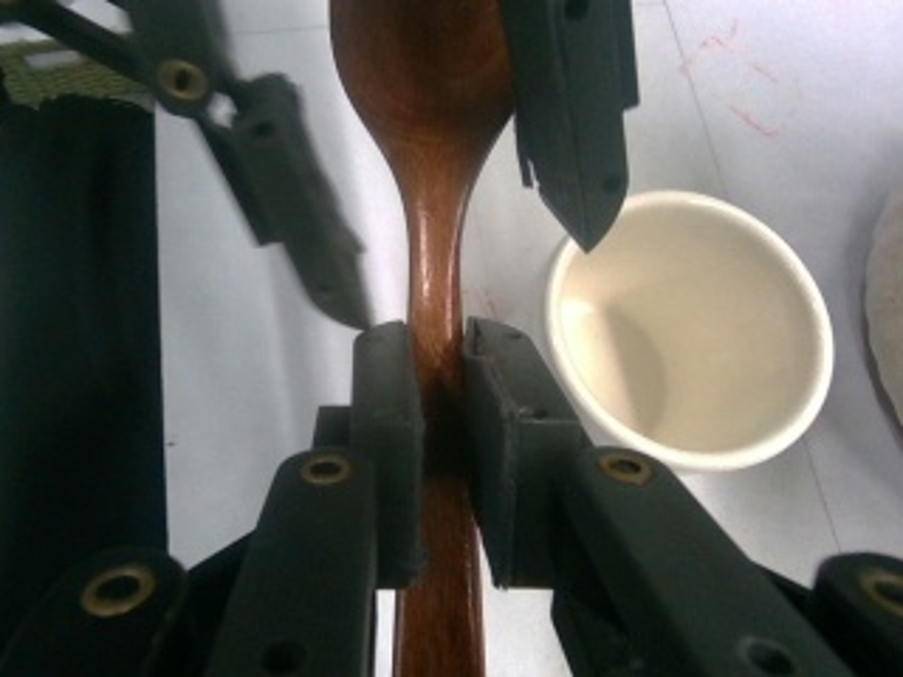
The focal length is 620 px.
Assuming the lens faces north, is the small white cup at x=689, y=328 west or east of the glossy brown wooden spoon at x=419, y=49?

east

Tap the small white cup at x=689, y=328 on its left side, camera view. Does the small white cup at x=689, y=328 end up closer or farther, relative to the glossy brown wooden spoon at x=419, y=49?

farther

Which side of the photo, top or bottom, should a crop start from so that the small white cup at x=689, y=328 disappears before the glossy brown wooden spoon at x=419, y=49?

bottom

